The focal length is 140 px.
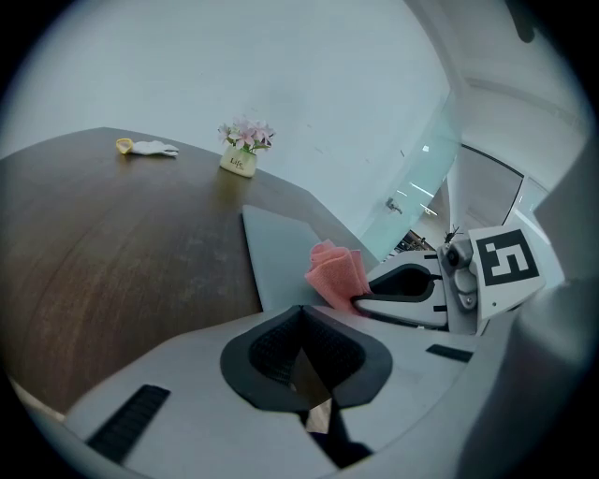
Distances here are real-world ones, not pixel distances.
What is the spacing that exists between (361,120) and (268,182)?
75.8 centimetres

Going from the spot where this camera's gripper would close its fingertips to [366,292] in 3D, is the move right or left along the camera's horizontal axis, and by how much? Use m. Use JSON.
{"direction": "right", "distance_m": 0.069}

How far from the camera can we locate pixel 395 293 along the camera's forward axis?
158 millimetres

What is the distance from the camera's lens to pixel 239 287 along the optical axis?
0.13 meters

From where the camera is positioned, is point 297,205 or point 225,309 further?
point 297,205

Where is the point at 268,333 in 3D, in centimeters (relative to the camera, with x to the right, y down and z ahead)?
(-1.7, 5.1, 6.7)

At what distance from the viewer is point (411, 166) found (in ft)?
3.52

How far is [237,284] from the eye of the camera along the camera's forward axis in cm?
13.2

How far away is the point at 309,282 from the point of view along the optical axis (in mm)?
143

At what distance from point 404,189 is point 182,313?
168.4 centimetres

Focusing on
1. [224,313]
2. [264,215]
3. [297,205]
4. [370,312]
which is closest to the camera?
[224,313]

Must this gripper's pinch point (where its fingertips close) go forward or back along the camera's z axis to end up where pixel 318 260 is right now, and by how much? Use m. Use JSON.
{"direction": "forward", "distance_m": 0.034}

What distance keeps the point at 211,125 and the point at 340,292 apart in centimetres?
80.0

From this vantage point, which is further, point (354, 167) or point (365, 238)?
point (365, 238)

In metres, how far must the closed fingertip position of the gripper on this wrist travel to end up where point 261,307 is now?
0.05

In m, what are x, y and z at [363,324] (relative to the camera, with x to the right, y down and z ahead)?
(0.037, 0.050, 0.071)

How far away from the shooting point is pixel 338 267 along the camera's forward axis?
138 mm

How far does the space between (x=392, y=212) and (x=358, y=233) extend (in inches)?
14.42

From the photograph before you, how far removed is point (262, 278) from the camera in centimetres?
14.0

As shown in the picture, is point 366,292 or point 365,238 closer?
point 366,292

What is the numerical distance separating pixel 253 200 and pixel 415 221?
6.526 feet

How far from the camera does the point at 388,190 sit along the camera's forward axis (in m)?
1.12

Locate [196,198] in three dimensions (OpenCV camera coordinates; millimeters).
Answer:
(-180, -69, 208)

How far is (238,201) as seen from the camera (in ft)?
0.91

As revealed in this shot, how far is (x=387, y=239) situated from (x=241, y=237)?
5.356 feet

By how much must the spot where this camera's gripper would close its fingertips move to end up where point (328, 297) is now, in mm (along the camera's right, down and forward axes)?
(23, 11, 36)

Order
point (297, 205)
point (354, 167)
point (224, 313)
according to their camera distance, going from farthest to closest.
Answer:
point (354, 167), point (297, 205), point (224, 313)
